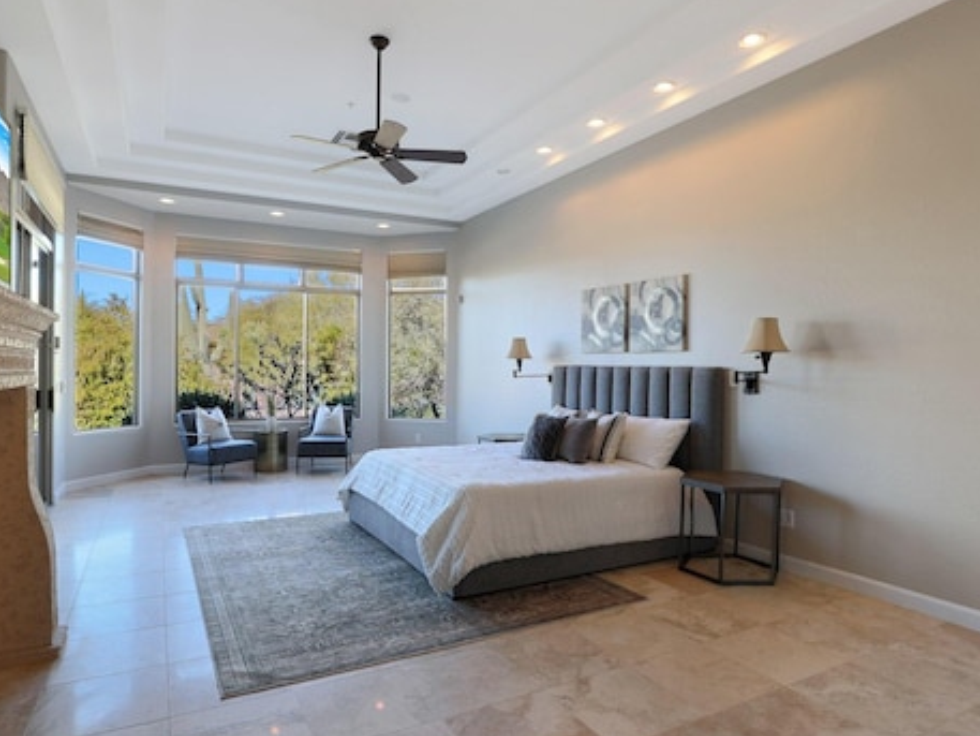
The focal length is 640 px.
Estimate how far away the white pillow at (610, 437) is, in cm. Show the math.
Edges: (614, 413), (603, 462)
Actual span ≈ 37.5 cm
Span in pixels = √((614 − 603)² + (462 − 413)²) = 50 px
Depth = focal length × actual span / span in pixels = 640 × 37.5 / 50 = 480.0 cm
